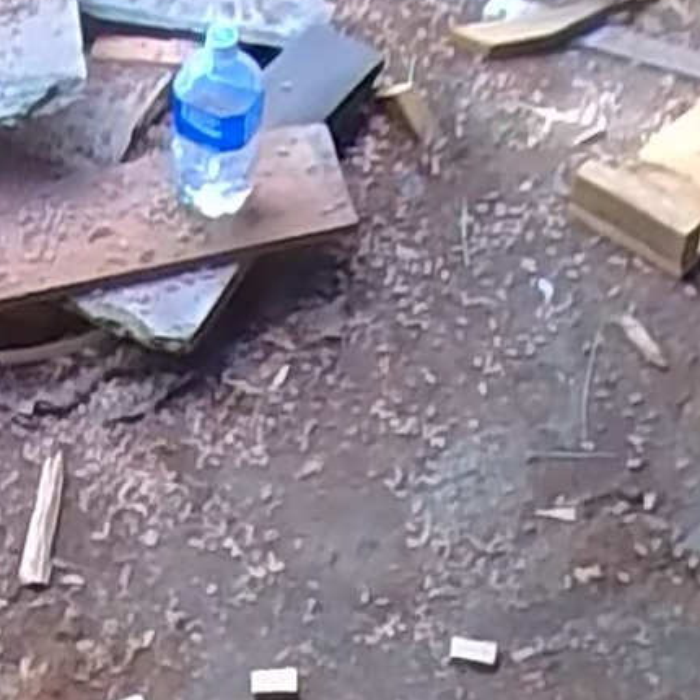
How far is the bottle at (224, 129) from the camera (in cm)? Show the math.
Edge pixels: (218, 17), (217, 217)
Real size ≈ 20.5 cm
Size in the image = sqrt((218 - 217)^2 + (217 - 17)^2) = 200 px
Focal length ≈ 1290 px
Depth = focal length * real size / size in the image = 1290 * 20.5 / 200 = 132.2 cm
